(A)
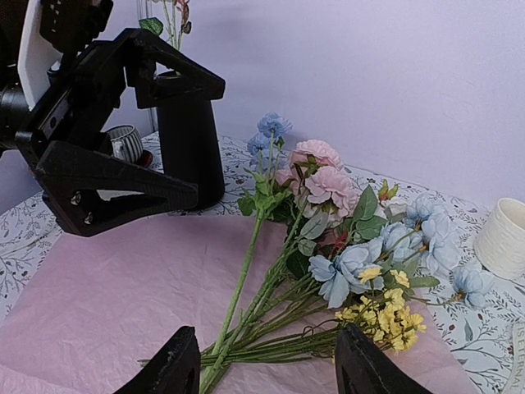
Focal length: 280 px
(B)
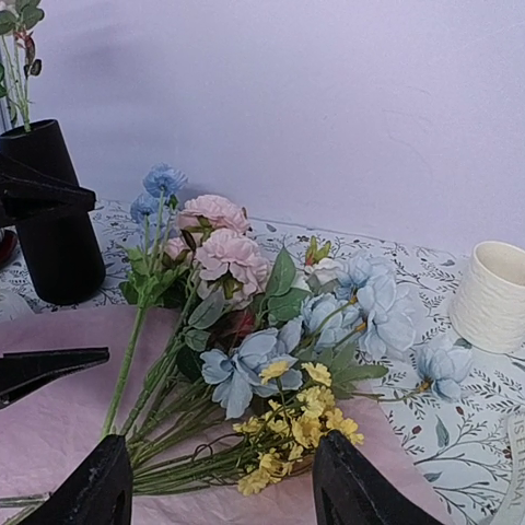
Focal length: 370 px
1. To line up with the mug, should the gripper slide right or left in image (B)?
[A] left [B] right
[B]
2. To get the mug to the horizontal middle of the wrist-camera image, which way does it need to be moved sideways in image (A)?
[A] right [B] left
[B]
